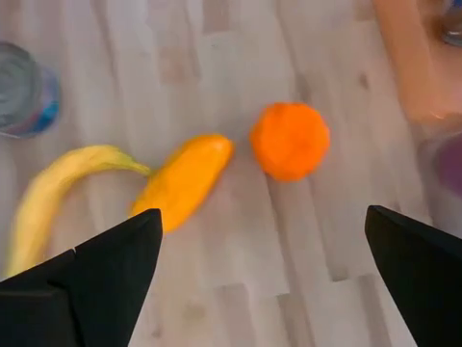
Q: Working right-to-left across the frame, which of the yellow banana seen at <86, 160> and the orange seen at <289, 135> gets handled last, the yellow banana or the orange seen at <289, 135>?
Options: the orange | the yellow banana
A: the yellow banana
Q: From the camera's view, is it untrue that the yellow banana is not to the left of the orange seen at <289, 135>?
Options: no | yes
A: yes
